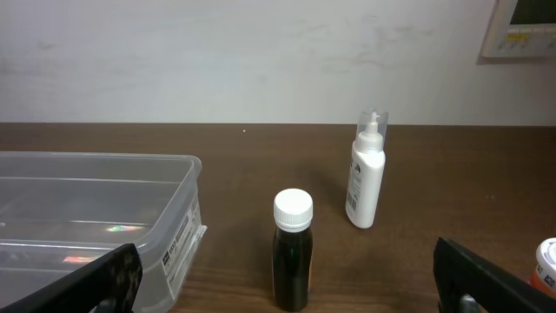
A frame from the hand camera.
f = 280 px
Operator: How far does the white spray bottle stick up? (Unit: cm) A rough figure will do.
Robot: It's 13 centimetres tall.
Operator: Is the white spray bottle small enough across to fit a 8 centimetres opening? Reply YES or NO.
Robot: YES.
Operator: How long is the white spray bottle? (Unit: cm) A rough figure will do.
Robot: Looks like 14 centimetres.
